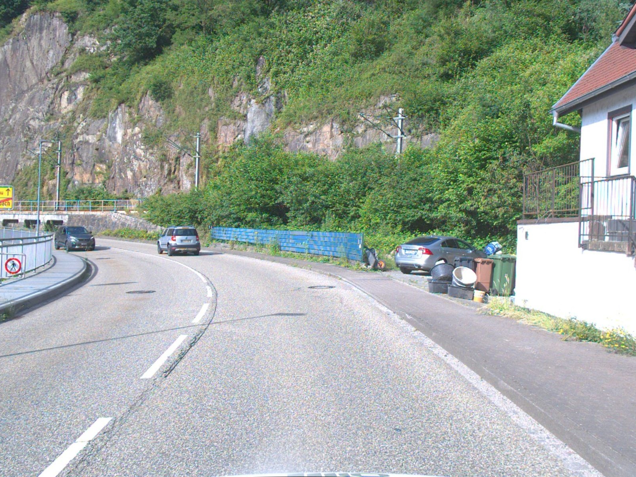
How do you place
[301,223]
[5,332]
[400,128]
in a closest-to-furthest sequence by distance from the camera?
[5,332]
[301,223]
[400,128]

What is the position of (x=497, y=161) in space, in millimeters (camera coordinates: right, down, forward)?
(8210, -3346, 29608)

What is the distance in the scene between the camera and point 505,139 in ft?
96.0

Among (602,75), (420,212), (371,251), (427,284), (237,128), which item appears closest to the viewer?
(602,75)

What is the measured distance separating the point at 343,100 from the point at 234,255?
79.5 feet

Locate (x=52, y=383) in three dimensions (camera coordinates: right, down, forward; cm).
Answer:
(-278, 145, 669)

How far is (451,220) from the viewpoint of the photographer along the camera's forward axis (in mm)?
32095

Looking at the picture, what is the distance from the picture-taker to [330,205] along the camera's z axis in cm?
3888

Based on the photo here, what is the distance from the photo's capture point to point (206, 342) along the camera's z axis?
9.24 m

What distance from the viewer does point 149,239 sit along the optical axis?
54114 millimetres

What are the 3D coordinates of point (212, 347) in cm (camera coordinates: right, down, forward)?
(-147, 143, 886)

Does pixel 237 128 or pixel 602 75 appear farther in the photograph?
pixel 237 128

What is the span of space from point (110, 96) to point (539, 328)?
2743 inches

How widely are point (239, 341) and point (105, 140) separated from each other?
7039cm

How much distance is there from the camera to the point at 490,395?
6175mm

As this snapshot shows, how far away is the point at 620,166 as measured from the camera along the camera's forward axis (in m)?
15.2

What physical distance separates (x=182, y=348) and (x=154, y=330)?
74.5 inches

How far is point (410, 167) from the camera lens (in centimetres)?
3485

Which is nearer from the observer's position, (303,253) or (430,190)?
(303,253)

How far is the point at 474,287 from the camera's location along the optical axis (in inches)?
652

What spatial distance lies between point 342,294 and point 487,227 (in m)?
16.8

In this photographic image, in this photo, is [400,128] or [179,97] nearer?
[400,128]

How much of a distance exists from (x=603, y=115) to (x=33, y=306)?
1427 centimetres
